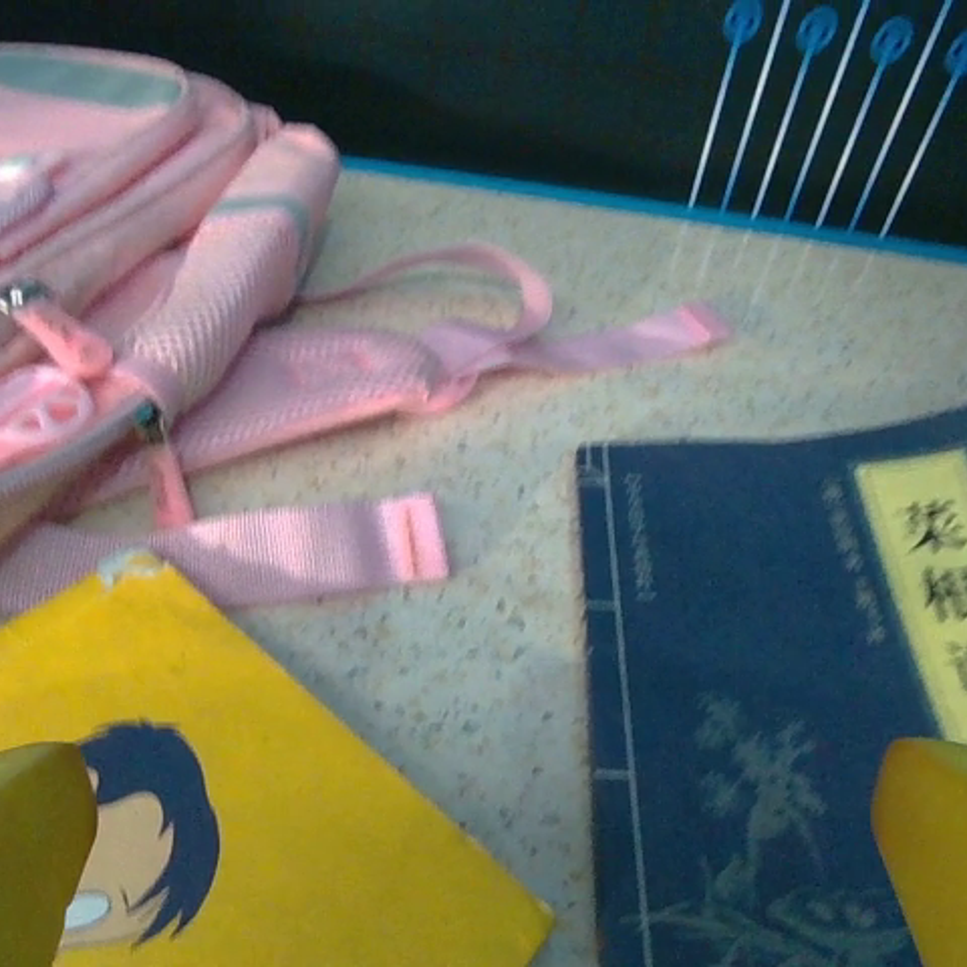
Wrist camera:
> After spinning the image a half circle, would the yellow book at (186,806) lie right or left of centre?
Right
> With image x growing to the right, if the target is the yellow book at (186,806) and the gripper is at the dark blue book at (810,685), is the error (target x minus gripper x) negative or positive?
Negative
